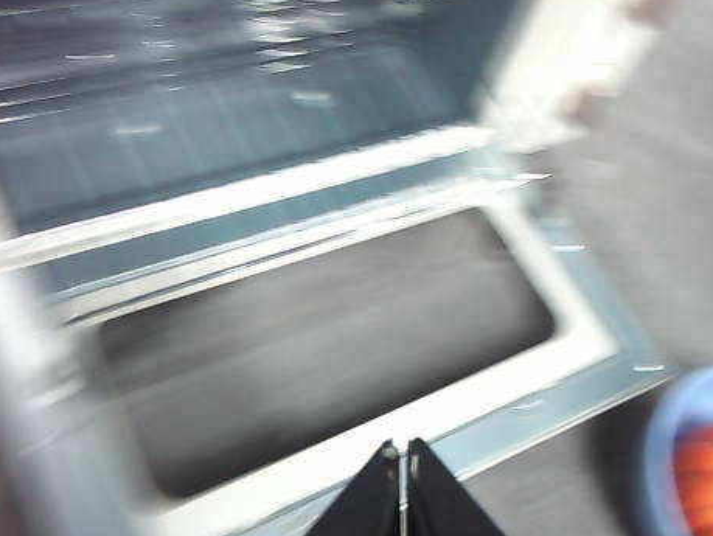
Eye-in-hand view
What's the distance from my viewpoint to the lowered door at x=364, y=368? ~372 mm
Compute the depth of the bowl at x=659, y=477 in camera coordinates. ~322 mm
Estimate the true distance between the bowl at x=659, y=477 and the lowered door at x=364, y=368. ~154 mm
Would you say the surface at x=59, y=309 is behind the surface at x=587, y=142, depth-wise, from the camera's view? nope
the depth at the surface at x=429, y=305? ~400 mm
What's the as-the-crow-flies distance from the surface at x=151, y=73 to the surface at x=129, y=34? ~22 mm
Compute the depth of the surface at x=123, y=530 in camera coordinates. ~276 mm
